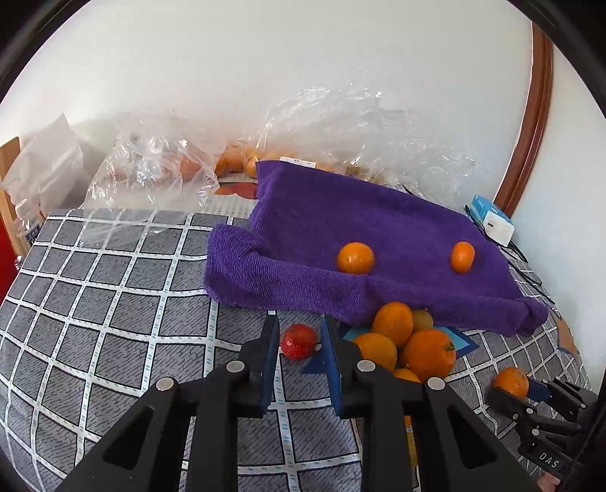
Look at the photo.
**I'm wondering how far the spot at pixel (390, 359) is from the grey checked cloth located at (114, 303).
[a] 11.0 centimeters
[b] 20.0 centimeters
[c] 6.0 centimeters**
[b]

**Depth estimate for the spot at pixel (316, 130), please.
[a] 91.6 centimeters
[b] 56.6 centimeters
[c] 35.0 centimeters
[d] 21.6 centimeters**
[c]

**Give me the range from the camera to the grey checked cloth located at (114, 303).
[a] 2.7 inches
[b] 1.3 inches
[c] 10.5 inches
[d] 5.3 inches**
[d]

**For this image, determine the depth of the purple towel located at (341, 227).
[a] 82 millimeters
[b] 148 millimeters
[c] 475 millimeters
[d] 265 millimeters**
[d]

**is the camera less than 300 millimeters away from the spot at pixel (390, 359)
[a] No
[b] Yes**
[b]

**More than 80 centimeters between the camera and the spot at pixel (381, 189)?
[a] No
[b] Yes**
[a]

